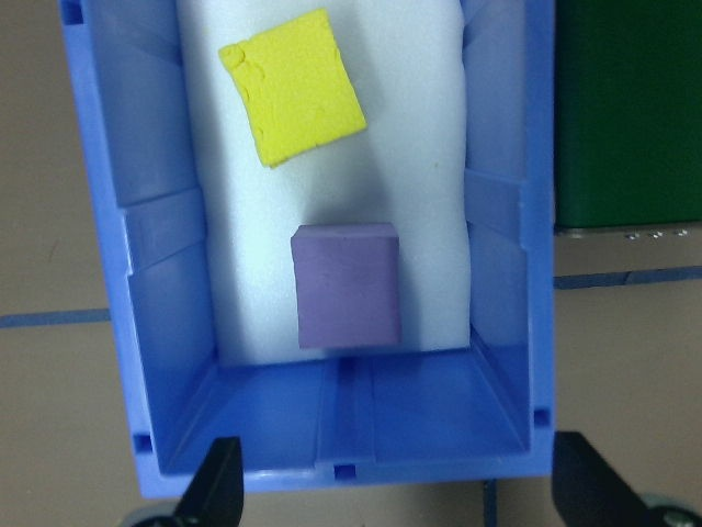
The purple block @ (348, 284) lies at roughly 28.0 centimeters from the camera.
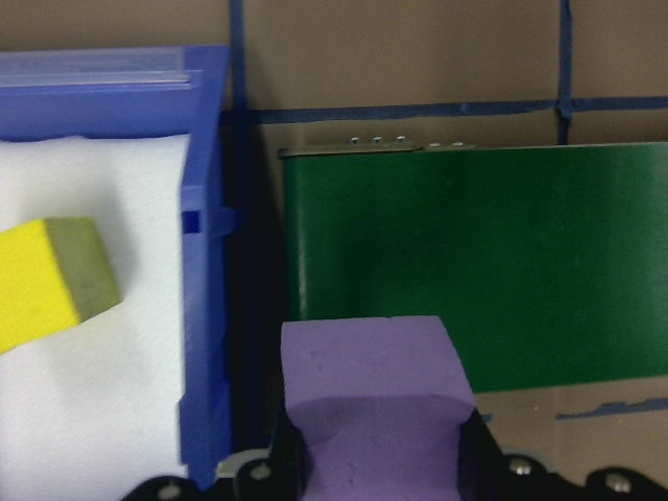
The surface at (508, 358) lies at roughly 28.3 centimeters from the camera.
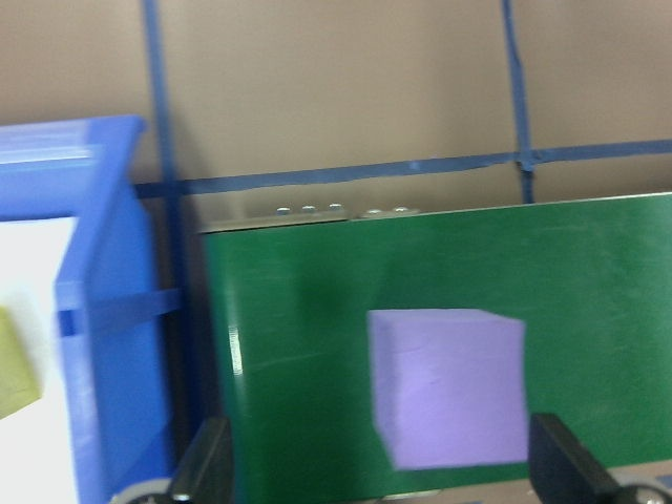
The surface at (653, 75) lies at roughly 33.9 centimeters from the camera.
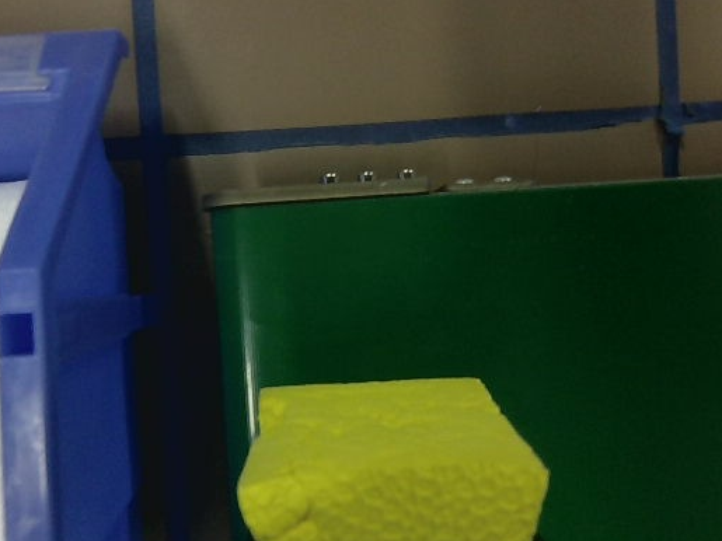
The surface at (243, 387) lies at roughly 22.1 centimeters from the camera.
